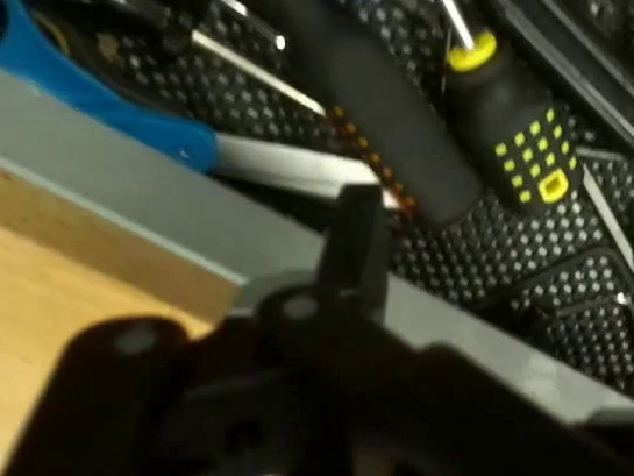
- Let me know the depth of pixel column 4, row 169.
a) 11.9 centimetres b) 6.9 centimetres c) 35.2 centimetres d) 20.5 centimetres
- d
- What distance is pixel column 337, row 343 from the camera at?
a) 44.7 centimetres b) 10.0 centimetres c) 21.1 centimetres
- b
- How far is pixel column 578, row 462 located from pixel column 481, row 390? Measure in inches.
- 0.6 inches.
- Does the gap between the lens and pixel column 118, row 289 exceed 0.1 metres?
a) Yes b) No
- a
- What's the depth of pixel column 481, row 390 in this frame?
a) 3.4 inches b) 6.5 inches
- a
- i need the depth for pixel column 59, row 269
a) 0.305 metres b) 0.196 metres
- b
